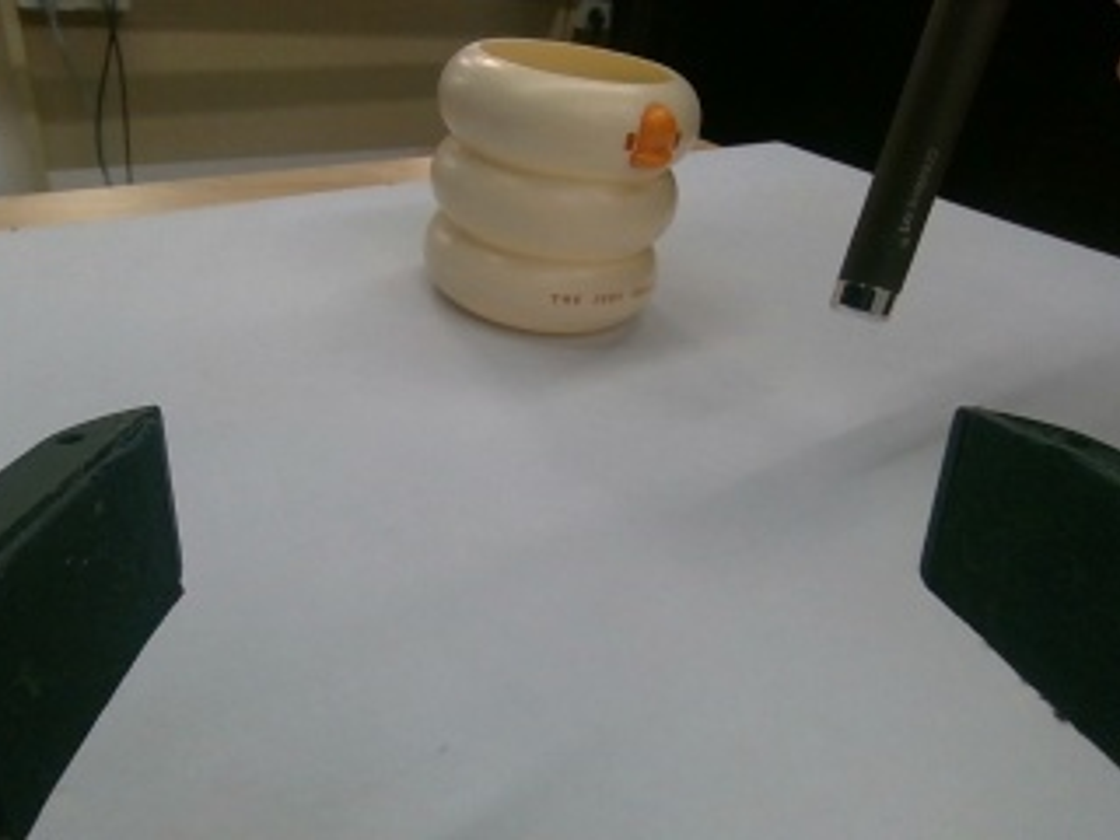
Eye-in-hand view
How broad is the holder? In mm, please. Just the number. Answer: 95
